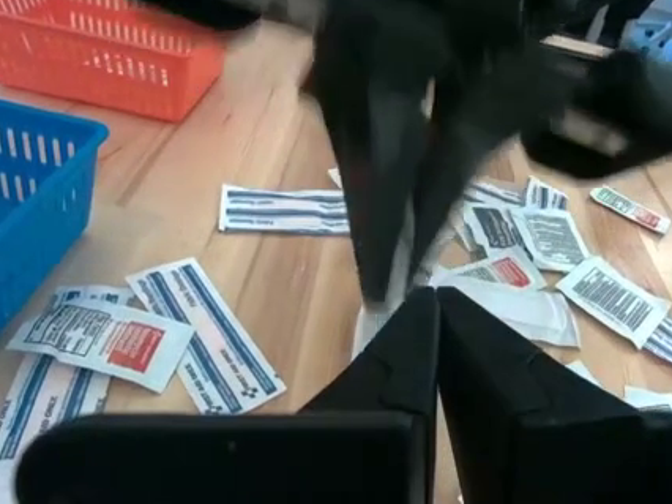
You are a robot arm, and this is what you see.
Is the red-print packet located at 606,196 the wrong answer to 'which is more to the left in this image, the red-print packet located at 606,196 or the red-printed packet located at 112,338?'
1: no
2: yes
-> 2
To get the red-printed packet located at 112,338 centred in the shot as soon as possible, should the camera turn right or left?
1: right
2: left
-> 2
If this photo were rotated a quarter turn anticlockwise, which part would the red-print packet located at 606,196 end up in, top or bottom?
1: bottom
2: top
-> 2
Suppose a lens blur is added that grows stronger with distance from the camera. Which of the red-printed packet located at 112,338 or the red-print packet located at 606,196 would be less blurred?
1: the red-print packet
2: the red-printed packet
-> 2
